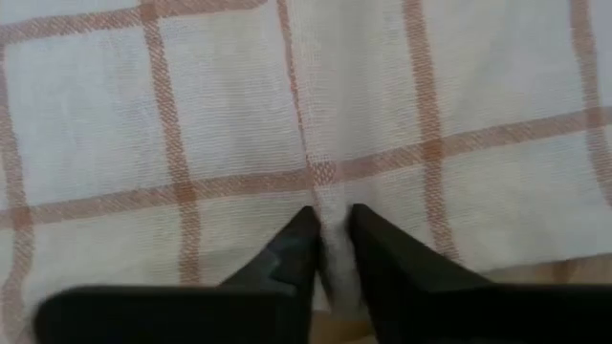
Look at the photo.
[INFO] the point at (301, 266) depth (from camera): 6.6 centimetres.
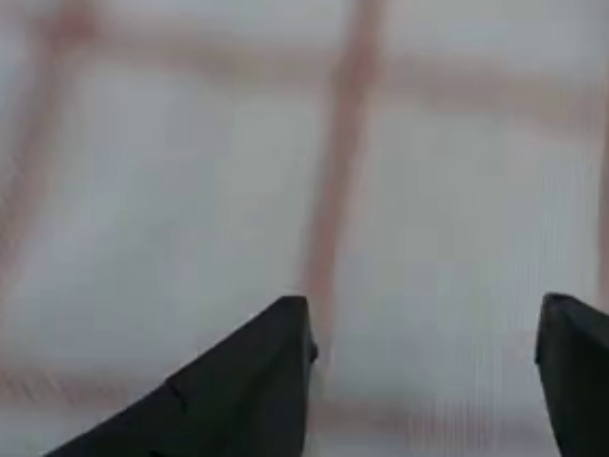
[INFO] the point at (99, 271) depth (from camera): 14.3 centimetres.
